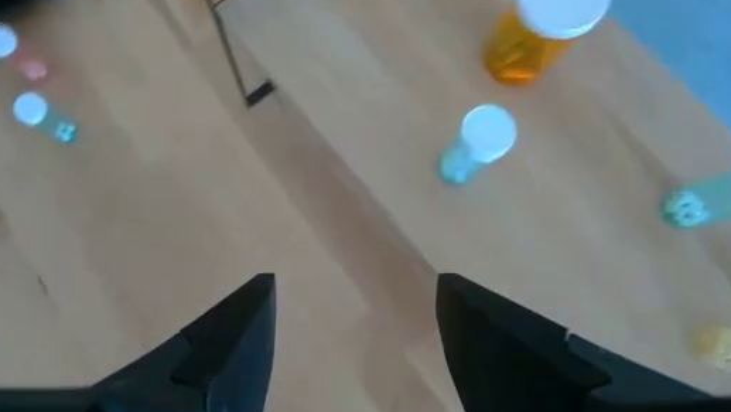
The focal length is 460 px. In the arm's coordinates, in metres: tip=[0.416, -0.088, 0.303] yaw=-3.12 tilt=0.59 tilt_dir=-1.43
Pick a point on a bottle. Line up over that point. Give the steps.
Bottle: pixel (485, 139)
Where the gripper would land: (343, 318)
Error right in the image ≈ 0.068 m
Error up in the image ≈ 0.080 m
Image right, in the arm's axes = (cos(yaw), sin(yaw)) = (cos(-3.12), sin(-3.12)) = (-1.000, -0.022)
Image up, in the arm's axes = (-sin(yaw), cos(yaw)) = (0.022, -1.000)
Move = error right · image right + error up · image up = 0.068 · (-1.000, -0.022) + 0.080 · (0.022, -1.000) = (-0.066, -0.081) m
Target = tip + move = (0.416, -0.088) + (-0.066, -0.081) = (0.350, -0.169) m
Length of the move = √((-0.066)² + (-0.081)²) = 0.104 m
Already lined up (within 0.02 m)? 0.104 ≥ 0.02, so no
